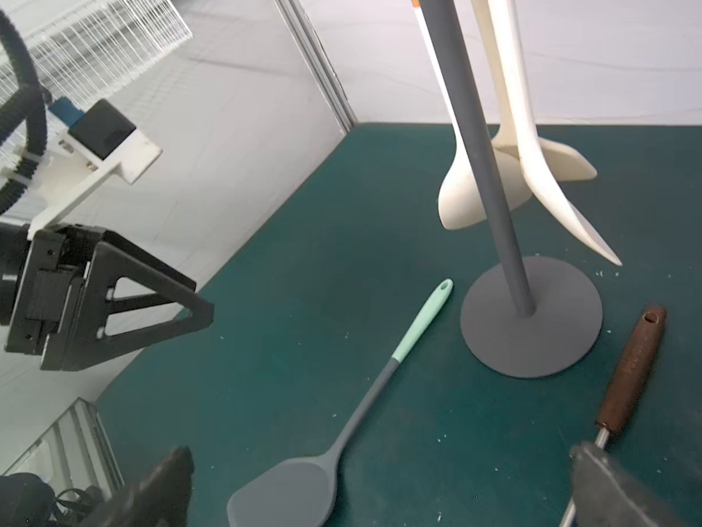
Q1. between the surface at (x=258, y=353) and the surface at (x=585, y=430) which is further from camera
A1. the surface at (x=258, y=353)

Q2. Judge whether the surface at (x=417, y=84) lies more than 2000 mm away from the camera. (yes/no)
A2. no

Q3. Quick one: depth of the surface at (x=528, y=499)?
A3. approx. 302 mm

Q4. Camera-to-surface at (x=248, y=291) range?
A4. approx. 668 mm

Q5. What's the distance from my viewpoint to the surface at (x=331, y=168)?
A5. approx. 831 mm

